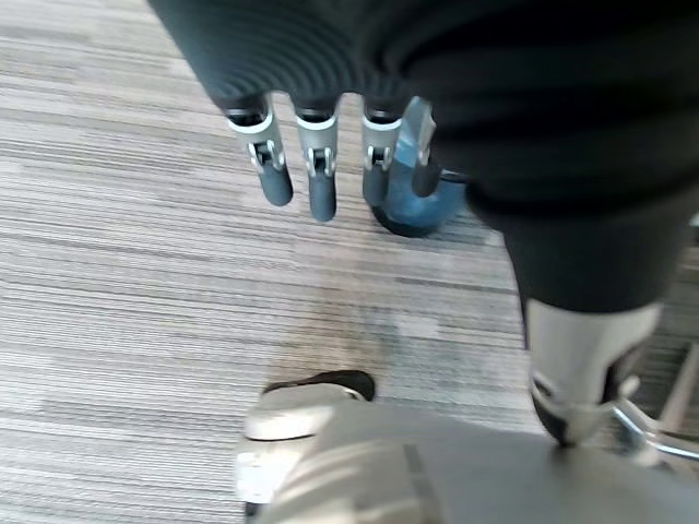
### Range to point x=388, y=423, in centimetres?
approximately 16 cm

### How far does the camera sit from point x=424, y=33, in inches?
approximately 2 in

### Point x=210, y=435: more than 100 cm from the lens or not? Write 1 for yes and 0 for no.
0

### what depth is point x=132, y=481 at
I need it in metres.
approximately 0.48 m

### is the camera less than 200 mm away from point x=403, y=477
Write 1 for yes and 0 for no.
1

